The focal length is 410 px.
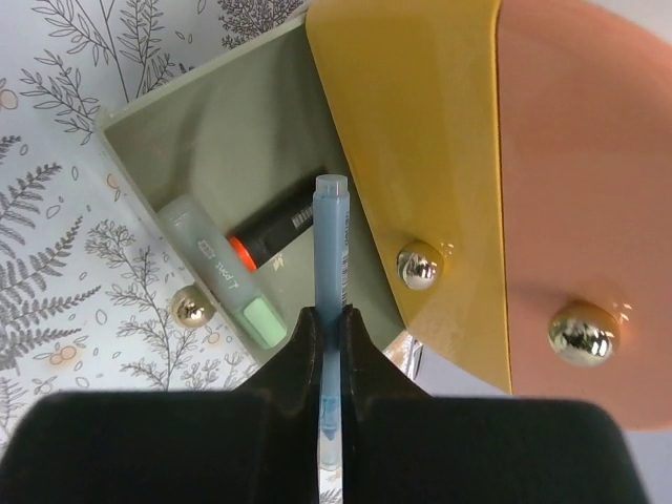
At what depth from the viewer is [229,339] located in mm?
316

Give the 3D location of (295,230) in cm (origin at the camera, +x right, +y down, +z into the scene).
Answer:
(-2.7, -1.7, 27.0)

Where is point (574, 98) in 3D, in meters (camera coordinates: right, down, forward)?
(0.061, -0.040, 0.104)

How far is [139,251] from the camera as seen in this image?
0.245 m

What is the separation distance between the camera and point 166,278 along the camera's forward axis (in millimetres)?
263

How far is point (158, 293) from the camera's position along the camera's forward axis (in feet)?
0.863

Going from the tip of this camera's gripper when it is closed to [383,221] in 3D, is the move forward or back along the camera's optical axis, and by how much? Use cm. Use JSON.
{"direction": "forward", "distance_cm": 5.9}

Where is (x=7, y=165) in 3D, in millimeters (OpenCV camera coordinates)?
(-152, -42, 189)

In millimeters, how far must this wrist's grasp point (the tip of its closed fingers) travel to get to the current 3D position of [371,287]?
149

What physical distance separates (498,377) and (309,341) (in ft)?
0.572

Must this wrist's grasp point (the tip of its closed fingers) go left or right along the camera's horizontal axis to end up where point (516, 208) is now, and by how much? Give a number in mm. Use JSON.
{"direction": "right", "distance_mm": 63}

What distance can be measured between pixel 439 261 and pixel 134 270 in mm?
179

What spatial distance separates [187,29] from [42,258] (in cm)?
14.2

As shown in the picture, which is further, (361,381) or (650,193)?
(650,193)

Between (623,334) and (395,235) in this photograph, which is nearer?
(623,334)

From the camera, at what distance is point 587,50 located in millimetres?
96

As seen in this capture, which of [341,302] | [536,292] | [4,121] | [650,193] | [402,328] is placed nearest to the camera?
[650,193]

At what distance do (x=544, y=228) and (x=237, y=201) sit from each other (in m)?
0.172

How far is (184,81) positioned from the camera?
0.136 m

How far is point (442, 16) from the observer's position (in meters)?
0.114

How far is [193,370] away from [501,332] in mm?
219

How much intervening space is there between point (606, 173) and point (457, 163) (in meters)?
0.048

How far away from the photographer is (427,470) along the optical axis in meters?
0.030

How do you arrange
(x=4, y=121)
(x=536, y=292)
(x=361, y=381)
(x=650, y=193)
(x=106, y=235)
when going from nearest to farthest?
(x=361, y=381) < (x=650, y=193) < (x=536, y=292) < (x=4, y=121) < (x=106, y=235)

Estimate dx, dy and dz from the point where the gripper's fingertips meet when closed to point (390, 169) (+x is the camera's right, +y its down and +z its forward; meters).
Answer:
(0.024, -0.056, 0.027)

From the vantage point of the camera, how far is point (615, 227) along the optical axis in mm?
120

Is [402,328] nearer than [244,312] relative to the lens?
No
